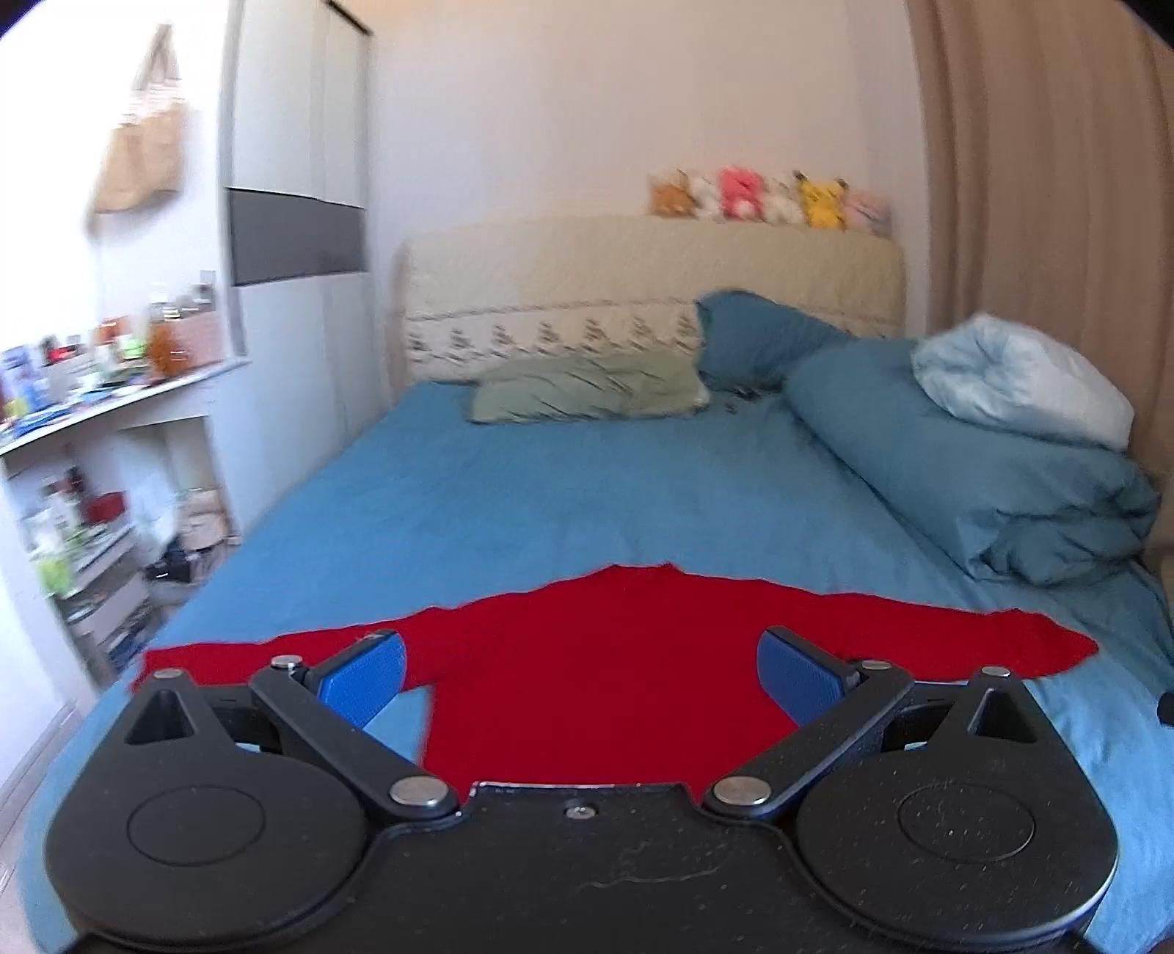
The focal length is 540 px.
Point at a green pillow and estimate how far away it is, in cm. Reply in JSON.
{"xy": [625, 382], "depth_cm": 141.9}
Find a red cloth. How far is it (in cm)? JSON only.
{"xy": [617, 674], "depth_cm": 55.3}
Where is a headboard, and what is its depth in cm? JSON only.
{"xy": [605, 282], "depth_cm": 167.4}
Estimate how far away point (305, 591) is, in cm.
69.4
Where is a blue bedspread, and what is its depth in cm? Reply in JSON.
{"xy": [438, 511], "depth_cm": 92.0}
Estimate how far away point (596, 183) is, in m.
1.663
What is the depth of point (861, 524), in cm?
81.7
